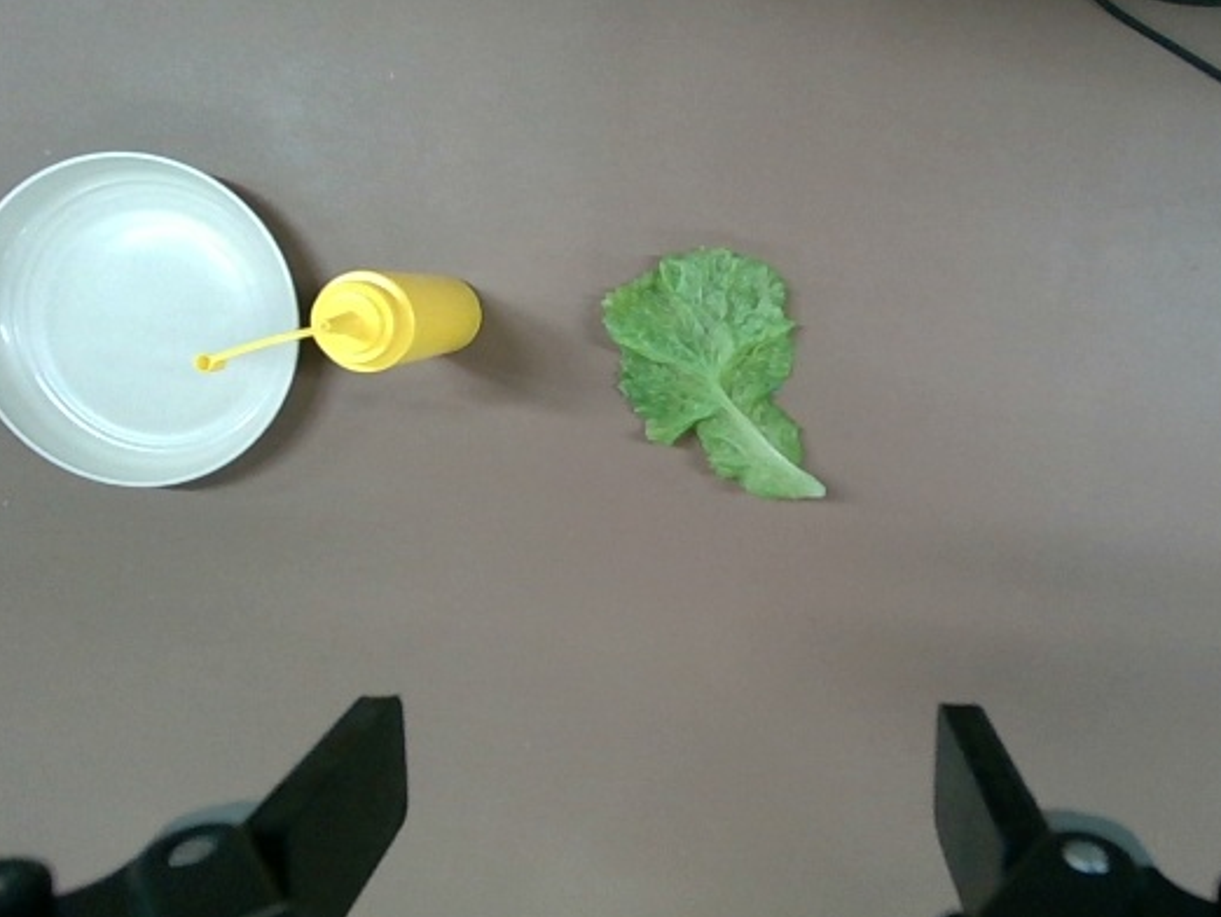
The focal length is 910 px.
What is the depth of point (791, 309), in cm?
56.7
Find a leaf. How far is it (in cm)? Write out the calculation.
Position in the image: (702, 333)
Endpoints: (686, 254), (727, 477)
Span in the image = √((727 − 686)² + (477 − 254)²) = 227 px
Actual span ≈ 13.9 cm
Distance from the camera = focal length × actual span ÷ span in the image = 910 × 13.9 ÷ 227 = 55.7 cm
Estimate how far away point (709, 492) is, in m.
0.578
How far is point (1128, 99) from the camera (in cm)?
55.7
